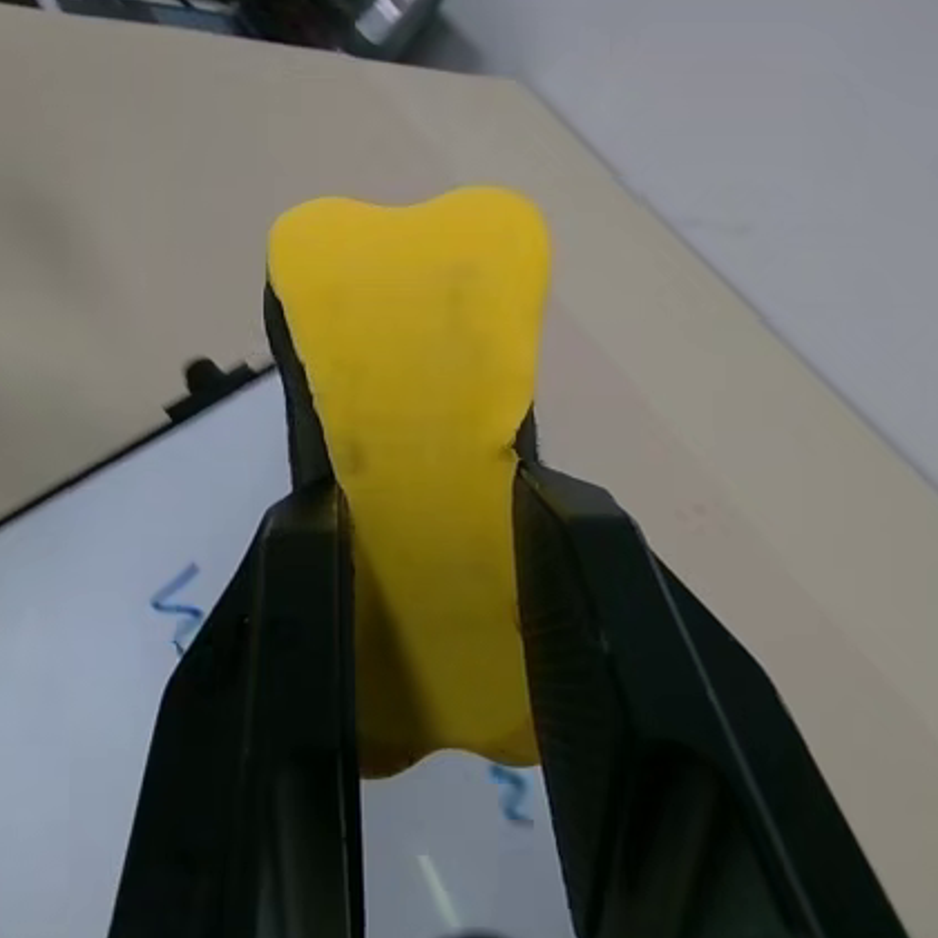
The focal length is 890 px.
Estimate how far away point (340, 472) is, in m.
0.096
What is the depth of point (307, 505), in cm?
8.6
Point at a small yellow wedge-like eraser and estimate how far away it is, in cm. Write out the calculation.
Pixel: (412, 304)
Endpoints: (405, 208), (446, 747)
Size in the image = √((446 − 405)² + (747 − 208)²) = 541 px
Real size ≈ 6.2 cm
Distance from the camera = focal length × real size ÷ size in the image = 890 × 6.2 ÷ 541 = 10.2 cm
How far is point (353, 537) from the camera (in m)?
0.093
